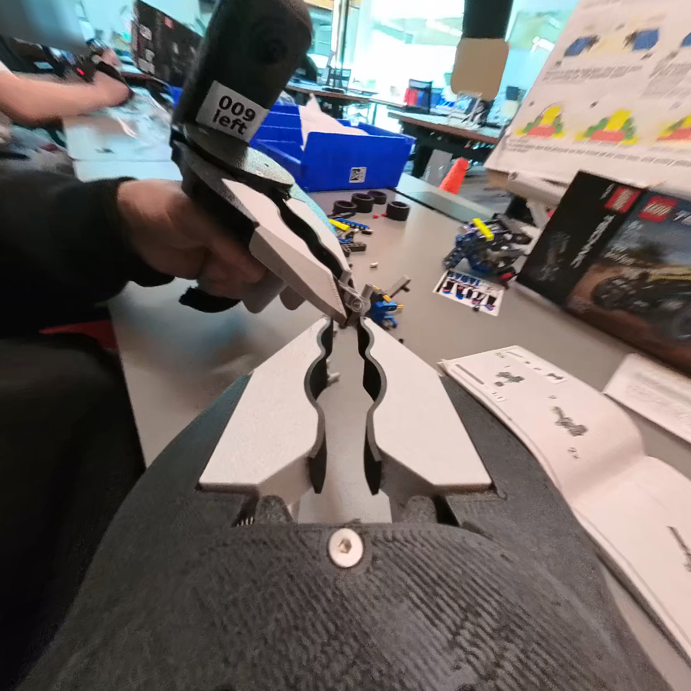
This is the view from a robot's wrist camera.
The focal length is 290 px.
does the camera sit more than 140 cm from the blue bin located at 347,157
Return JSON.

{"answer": false}

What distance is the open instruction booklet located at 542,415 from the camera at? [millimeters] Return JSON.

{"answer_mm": 216}

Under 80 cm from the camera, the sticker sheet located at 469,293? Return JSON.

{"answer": true}

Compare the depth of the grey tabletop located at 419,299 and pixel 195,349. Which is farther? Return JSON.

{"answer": "grey tabletop located at 419,299"}

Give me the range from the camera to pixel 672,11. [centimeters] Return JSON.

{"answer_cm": 35.5}

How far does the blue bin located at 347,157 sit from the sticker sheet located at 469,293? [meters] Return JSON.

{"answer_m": 0.411}

